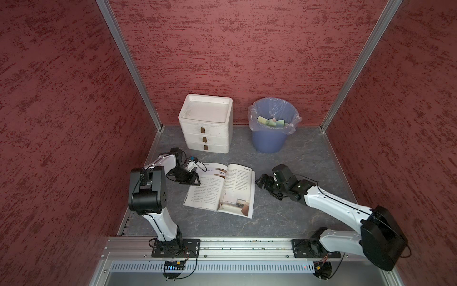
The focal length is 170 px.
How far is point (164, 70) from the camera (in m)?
0.953
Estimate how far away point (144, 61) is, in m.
0.912
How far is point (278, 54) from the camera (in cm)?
87.8
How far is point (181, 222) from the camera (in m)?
0.831
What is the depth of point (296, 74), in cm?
96.5
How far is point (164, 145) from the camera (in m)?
1.130
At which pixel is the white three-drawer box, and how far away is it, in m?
(206, 122), 0.907 m
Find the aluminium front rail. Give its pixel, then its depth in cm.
(216, 250), 76.7 cm
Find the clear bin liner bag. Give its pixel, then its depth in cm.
(265, 108), 100.6 cm
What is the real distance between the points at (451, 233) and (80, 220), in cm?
124.1
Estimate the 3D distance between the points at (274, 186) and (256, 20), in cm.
73.0
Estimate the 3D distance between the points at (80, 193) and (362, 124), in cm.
129.6
